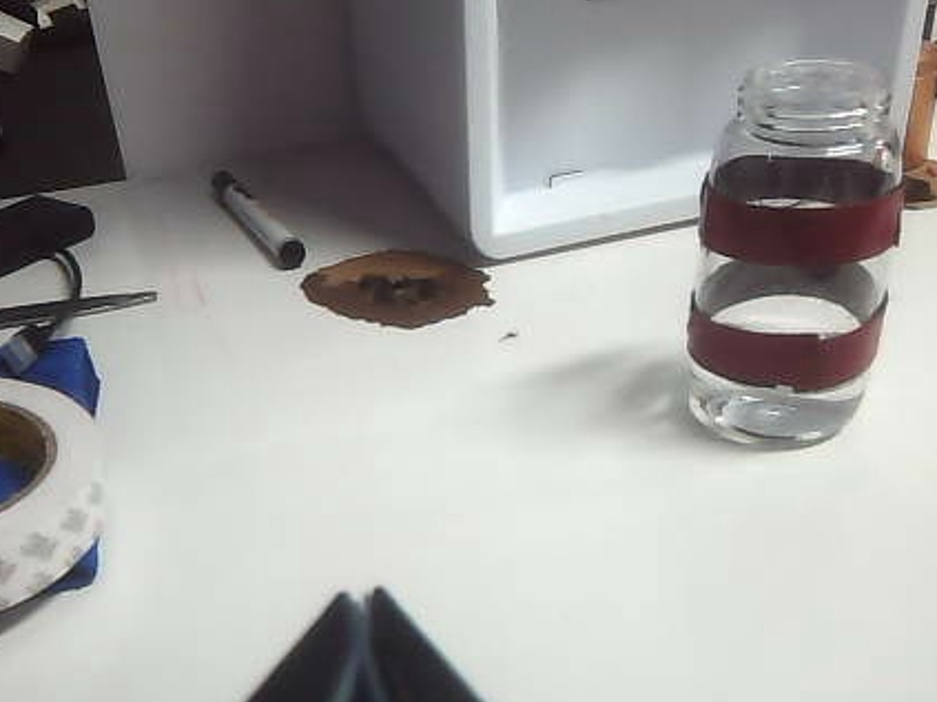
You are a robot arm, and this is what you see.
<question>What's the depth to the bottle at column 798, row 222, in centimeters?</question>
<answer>33.0 cm</answer>
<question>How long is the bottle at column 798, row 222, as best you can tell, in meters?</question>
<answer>0.136 m</answer>
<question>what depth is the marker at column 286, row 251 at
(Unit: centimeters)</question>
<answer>56.1 cm</answer>
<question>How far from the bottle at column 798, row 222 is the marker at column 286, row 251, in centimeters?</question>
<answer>29.6 cm</answer>
